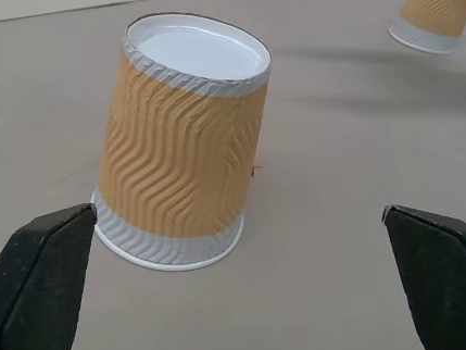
Q: What would a ruler say the paper cup near 189,92 is, lengthwise? Measure in cm.
A: 10 centimetres
Q: I'm curious how wide the paper cup near 189,92 is. Measure in cm.
A: 6 centimetres
